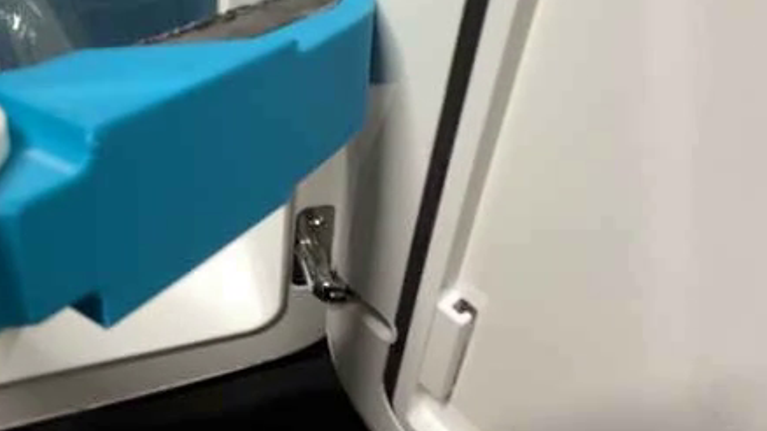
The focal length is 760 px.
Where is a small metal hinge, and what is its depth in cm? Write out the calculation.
Pixel: (328, 286)
Edge pixels: (308, 207), (330, 301)
Apparent size = √((330 - 308)² + (301 - 207)²) = 97 px
Physical size ≈ 3.0 cm
Depth = focal length × physical size / apparent size = 760 × 3.0 / 97 = 23.5 cm
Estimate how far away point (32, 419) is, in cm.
25.2
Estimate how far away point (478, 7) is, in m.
0.156
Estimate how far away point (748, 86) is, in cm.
12.1
